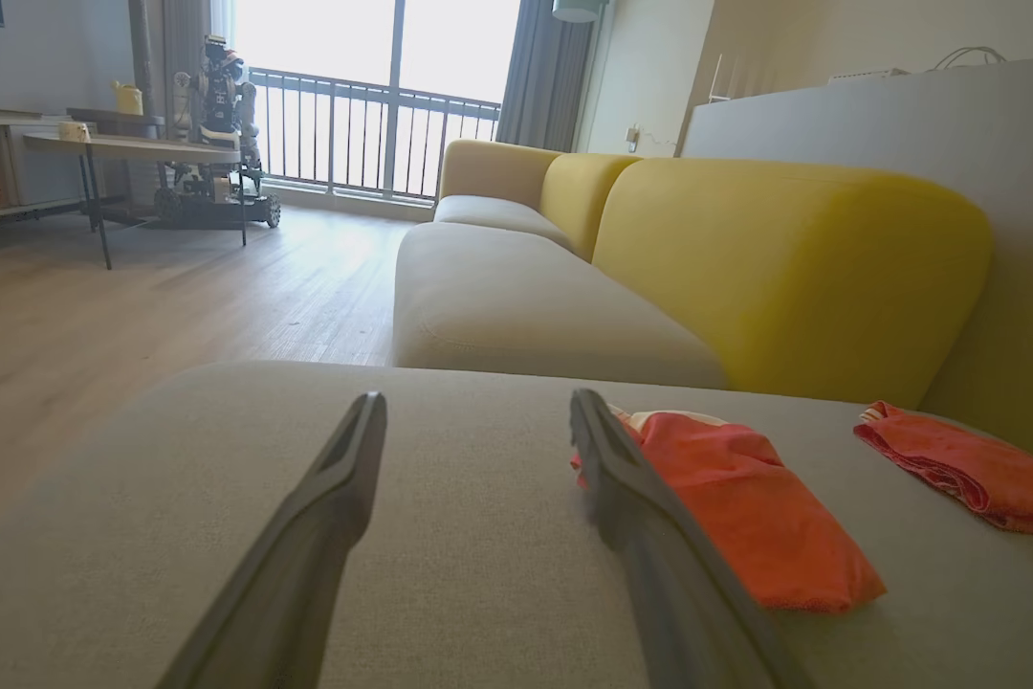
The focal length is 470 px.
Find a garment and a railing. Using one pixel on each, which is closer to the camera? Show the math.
Garment: at (961, 462), depth ≈ 41.3 cm
Railing: at (354, 135), depth ≈ 382.2 cm
Compare the depths: 41.3 < 382.2
Answer: garment
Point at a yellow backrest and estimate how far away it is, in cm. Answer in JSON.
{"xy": [813, 264], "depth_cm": 72.6}
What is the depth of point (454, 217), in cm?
203.3
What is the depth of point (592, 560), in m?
0.295
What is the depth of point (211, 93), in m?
2.483
